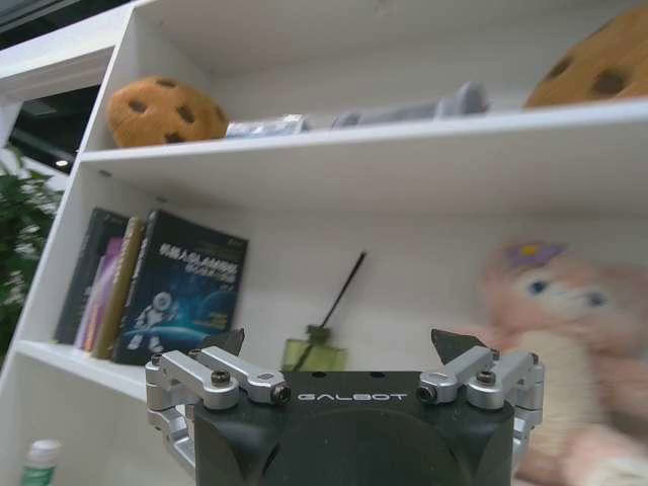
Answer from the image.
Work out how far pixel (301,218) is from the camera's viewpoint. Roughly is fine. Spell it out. Ten centimetres
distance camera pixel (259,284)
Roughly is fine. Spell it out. Ten centimetres
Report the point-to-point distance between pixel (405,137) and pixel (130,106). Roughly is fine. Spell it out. Seven centimetres
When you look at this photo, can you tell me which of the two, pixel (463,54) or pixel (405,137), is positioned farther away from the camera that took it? Pixel (463,54)
